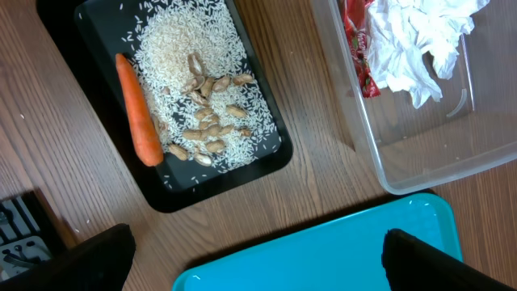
gripper aperture needed for the carrot at (146, 141) in cm?
2 centimetres
Please tell me how long the carrot at (146, 141) is.
[A] 13 centimetres
[B] 7 centimetres
[A]
depth of the shallow black tray at (92, 65)
[A] 53 centimetres
[B] 30 centimetres
[B]
The rice at (189, 27) is how far from the camera?
[A] 59 centimetres
[B] 118 centimetres
[C] 15 centimetres
[D] 30 centimetres
[D]
What's the distance to the red wrapper at (358, 51) from the camera position?
[A] 65 centimetres
[B] 42 centimetres
[C] 100 centimetres
[D] 27 centimetres
[D]
